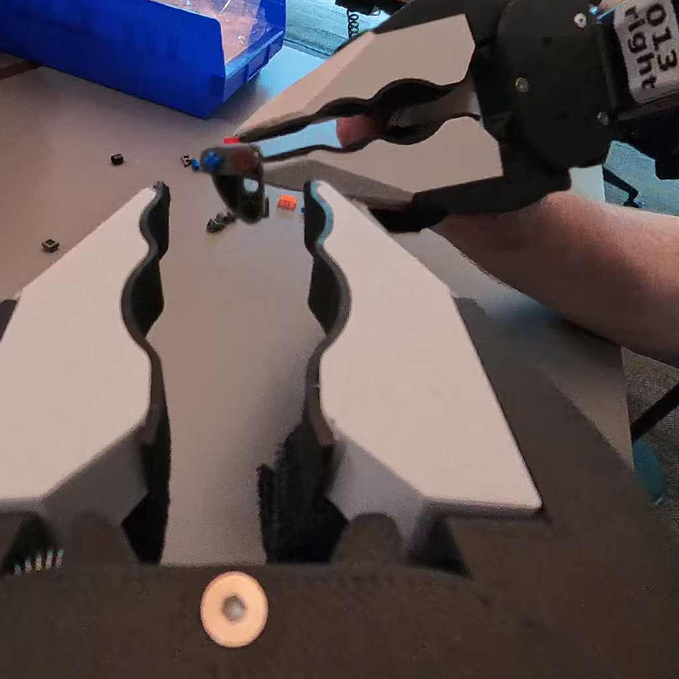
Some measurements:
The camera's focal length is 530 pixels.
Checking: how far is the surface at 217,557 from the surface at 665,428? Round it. Roughly 63 inches.
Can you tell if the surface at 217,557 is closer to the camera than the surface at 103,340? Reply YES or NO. NO
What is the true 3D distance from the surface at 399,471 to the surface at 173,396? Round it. Looks like 9 inches.
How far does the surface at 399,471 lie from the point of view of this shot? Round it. The surface at 399,471 sits about 3 inches away.
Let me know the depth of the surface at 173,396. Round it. It's 11 inches away.
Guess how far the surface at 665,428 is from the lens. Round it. About 63 inches.
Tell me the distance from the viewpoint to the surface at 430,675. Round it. The depth is 2 inches.
